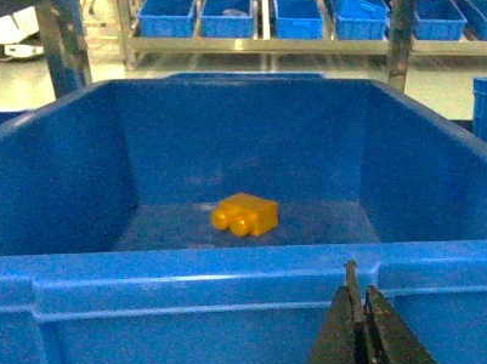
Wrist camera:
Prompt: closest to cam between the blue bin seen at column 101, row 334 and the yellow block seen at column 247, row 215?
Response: The blue bin.

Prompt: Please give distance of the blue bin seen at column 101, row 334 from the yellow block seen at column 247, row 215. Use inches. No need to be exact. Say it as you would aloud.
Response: Fifteen inches.

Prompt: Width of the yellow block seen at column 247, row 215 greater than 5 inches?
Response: Nope.

